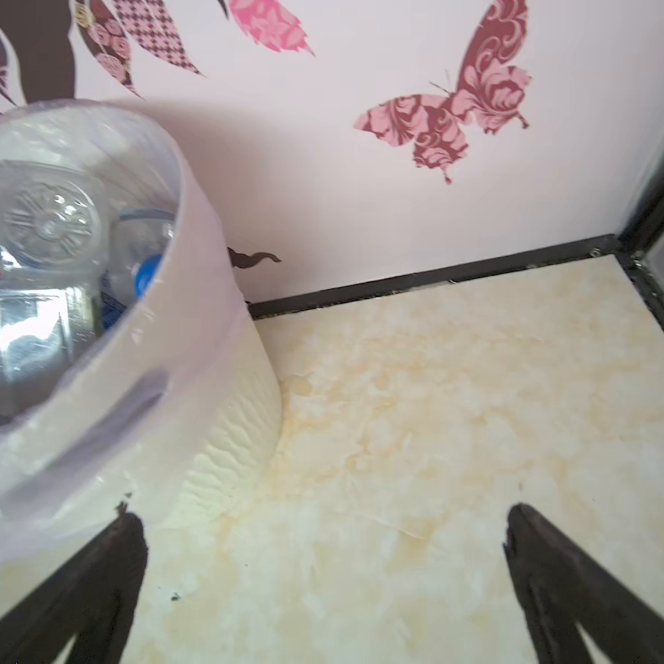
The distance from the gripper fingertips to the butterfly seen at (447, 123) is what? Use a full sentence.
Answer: The straight-line distance between the gripper tips and the butterfly seen at (447, 123) is 40.2 cm.
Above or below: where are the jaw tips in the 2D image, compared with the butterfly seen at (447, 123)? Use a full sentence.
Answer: The jaw tips appear below the butterfly seen at (447, 123) in the 2D image.
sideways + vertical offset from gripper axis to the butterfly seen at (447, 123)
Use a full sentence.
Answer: To center the butterfly seen at (447, 123) on the tool axis, the gripper moves 13.4 cm right and 8.0 cm up.
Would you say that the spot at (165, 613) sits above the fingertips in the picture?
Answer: No.
